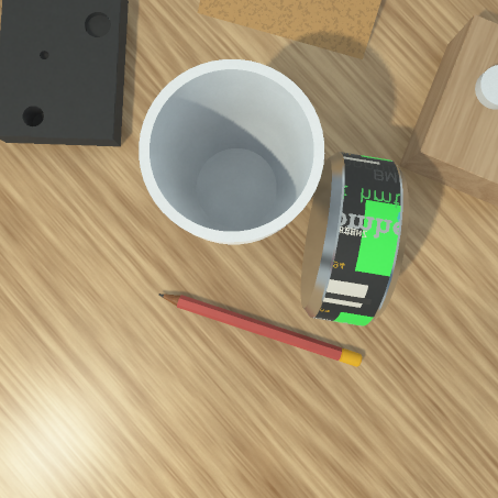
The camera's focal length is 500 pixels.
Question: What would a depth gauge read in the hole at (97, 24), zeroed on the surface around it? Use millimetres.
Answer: ~4 mm.

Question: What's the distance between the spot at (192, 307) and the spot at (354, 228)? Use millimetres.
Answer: ~116 mm.

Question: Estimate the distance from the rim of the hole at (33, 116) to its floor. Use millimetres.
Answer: ~13 mm.

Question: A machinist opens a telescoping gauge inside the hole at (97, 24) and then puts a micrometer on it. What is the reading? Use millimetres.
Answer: ~15 mm.

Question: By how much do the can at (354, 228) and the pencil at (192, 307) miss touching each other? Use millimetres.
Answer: ~25 mm.

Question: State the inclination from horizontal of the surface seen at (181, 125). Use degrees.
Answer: ~86°.

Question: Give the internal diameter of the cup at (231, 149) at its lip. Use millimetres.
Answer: ~66 mm.

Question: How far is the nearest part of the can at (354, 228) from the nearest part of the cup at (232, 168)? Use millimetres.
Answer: ~8 mm.

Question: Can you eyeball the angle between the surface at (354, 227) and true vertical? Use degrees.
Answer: ~89°.

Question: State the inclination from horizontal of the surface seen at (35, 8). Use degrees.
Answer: ~0°.

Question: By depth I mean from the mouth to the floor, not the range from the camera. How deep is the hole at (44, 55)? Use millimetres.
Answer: ~3 mm.

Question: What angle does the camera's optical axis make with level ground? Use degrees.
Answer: ~88°.

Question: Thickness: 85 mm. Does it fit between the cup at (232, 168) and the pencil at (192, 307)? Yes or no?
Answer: No.

